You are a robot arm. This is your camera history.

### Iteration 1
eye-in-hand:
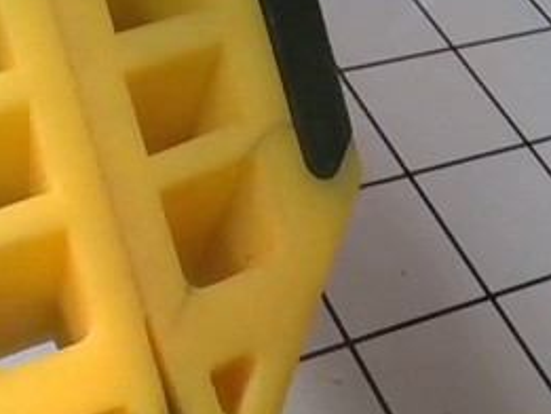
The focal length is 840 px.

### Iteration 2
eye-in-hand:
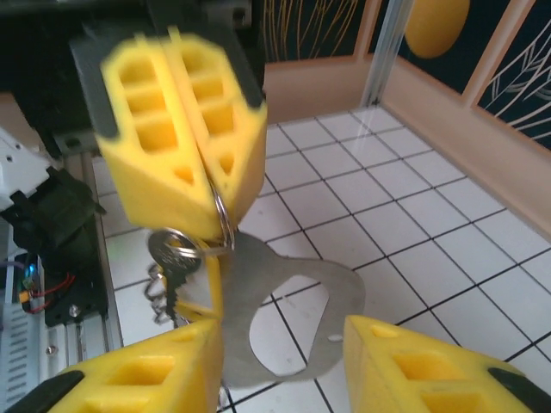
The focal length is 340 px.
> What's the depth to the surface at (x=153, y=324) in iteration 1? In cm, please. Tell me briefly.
Roughly 7.3 centimetres.
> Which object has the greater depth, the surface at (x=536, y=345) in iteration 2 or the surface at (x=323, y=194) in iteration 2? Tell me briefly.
The surface at (x=323, y=194) in iteration 2, by depth.
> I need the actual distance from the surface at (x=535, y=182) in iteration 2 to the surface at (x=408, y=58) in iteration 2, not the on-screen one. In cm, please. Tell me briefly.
Estimated: 40.8 centimetres.
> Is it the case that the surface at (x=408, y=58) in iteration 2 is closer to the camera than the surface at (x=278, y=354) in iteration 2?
no
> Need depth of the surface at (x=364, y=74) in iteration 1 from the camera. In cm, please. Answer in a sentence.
It's roughly 61.8 centimetres from the lens.
